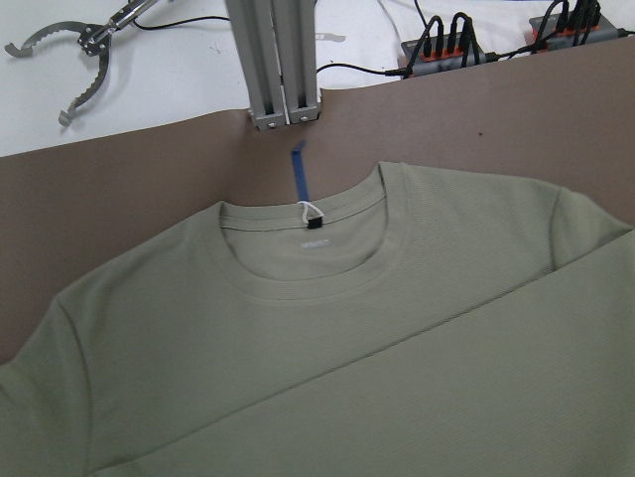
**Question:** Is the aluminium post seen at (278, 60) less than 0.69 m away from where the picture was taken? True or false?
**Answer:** True.

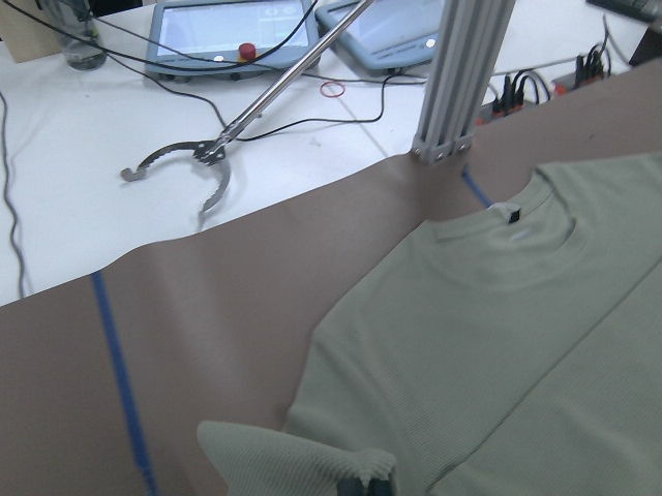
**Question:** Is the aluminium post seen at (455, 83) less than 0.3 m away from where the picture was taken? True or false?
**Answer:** False.

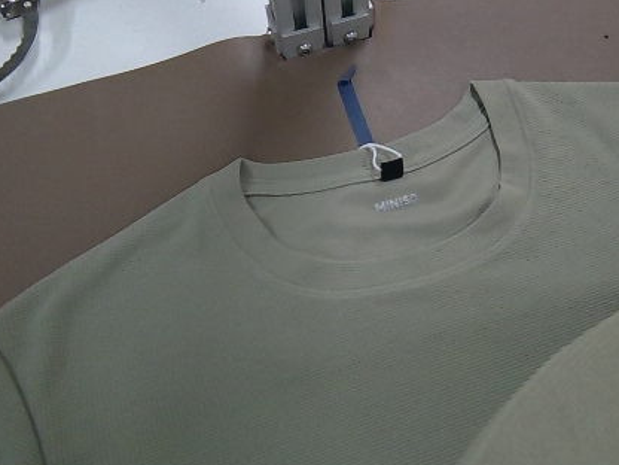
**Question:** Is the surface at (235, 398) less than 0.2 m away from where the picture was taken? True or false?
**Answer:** False.

